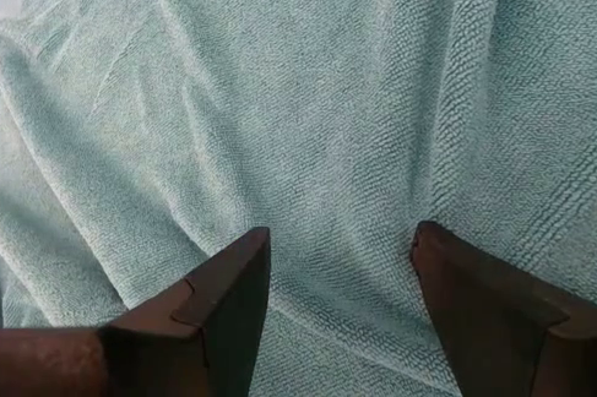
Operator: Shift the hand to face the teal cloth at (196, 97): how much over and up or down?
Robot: left 5.6 cm and up 3.1 cm
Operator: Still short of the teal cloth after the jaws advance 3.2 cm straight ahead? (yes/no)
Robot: yes
